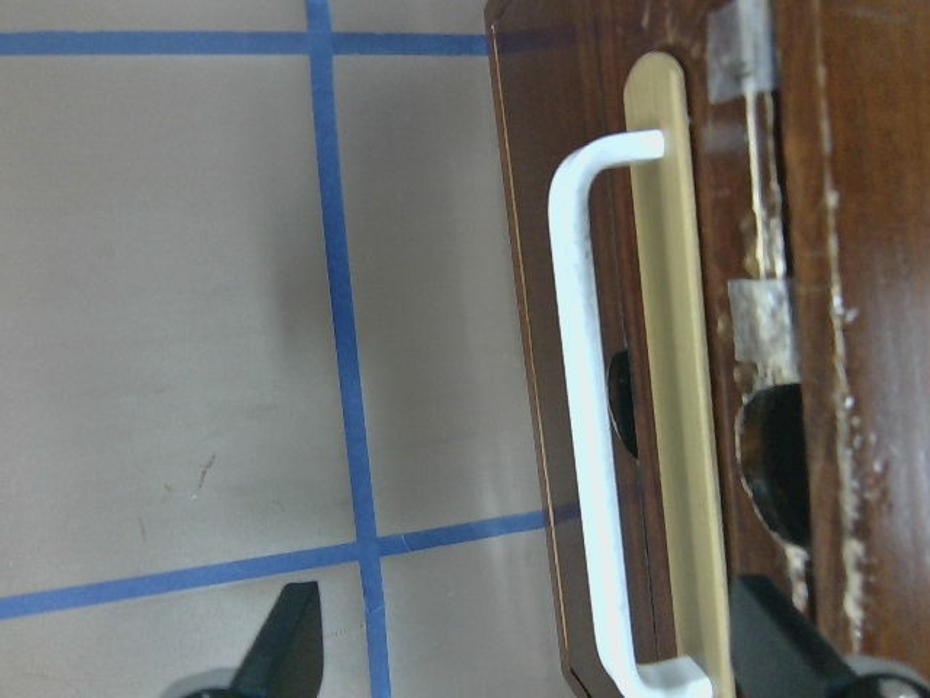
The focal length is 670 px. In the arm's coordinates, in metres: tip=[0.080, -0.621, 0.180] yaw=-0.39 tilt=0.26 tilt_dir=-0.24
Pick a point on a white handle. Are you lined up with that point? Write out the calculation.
White handle: at (676, 676)
Going straight down, the gripper lands at: (405, 443)
Error right in the picture ≈ 0.056 m
Error up in the picture ≈ -0.044 m
Picture right, in the arm's axes = (cos(yaw), sin(yaw)) = (cos(-0.39), sin(-0.39)) = (0.925, -0.380)
Picture up, in the arm's axes = (-sin(yaw), cos(yaw)) = (0.380, 0.925)
Move = error right × picture right + error up × picture up = 0.056 × (0.925, -0.380) + (-0.044) × (0.380, 0.925) = (0.035, -0.062) m
New position = tip + move = (0.080, -0.621) + (0.035, -0.062) = (0.115, -0.683) m
Distance to move = √(0.035² + (-0.062)²) = 0.071 m
Lined up (within 0.02 m)? 0.071 ≥ 0.02, so no
